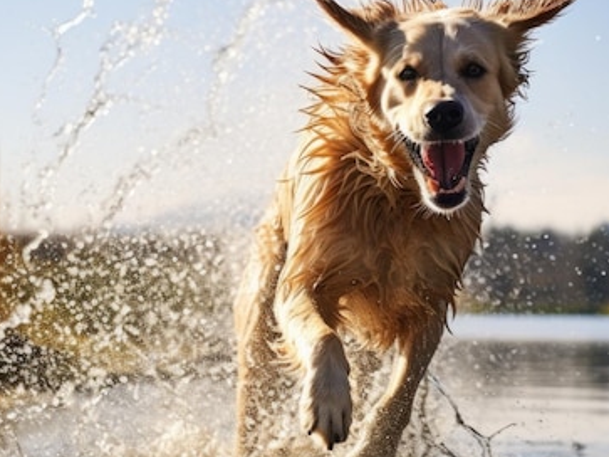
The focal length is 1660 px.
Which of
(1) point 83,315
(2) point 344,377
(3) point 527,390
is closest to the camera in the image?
(2) point 344,377

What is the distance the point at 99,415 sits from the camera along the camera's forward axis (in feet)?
32.0

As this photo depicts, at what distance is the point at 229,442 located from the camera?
8.67 metres

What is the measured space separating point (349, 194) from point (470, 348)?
12691mm

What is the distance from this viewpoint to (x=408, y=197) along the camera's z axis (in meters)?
7.21

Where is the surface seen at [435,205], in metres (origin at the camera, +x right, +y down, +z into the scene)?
(0.54, -0.09, 6.83)

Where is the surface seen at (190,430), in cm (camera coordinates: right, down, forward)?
(-59, 105, 858)

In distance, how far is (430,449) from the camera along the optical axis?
821cm

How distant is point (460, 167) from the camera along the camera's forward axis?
6867 mm

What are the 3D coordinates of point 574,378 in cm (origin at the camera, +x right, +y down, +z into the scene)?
(273, 152, 1660)

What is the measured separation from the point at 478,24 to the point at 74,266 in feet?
14.0

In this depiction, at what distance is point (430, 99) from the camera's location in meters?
6.67

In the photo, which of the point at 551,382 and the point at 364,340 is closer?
the point at 364,340

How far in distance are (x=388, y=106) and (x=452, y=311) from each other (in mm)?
1287

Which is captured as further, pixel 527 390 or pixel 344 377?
pixel 527 390

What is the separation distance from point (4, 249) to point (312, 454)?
16.5ft

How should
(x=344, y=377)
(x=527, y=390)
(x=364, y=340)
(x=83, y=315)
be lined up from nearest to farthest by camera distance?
(x=344, y=377)
(x=364, y=340)
(x=83, y=315)
(x=527, y=390)

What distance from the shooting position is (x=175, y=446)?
819cm

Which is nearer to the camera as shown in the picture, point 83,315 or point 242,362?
point 242,362

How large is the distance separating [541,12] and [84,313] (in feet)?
15.1

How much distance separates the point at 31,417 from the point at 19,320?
1.47 metres

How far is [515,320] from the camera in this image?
153 feet

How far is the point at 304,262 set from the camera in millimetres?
7299
